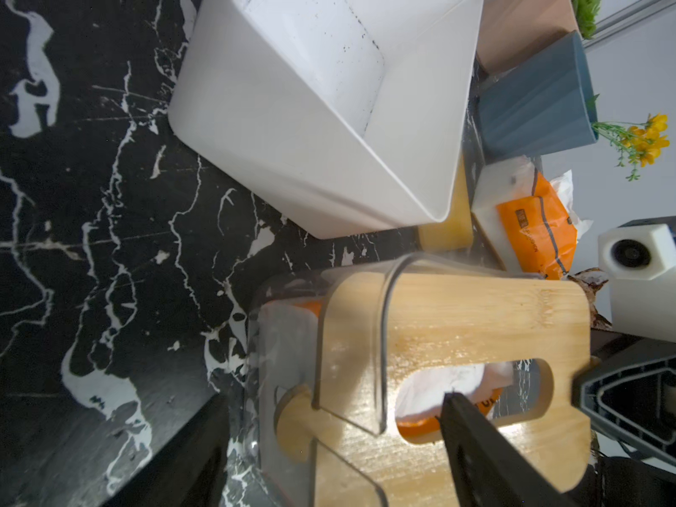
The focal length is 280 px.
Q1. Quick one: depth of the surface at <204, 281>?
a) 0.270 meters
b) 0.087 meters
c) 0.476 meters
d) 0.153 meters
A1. d

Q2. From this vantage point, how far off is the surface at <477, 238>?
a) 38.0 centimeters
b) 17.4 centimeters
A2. a

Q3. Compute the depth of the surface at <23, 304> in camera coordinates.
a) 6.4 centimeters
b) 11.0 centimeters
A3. b

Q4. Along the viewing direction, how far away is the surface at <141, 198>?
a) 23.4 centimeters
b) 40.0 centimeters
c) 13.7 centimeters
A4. c

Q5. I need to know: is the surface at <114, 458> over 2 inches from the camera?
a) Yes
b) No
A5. a

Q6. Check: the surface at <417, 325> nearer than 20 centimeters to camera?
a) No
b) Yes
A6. b

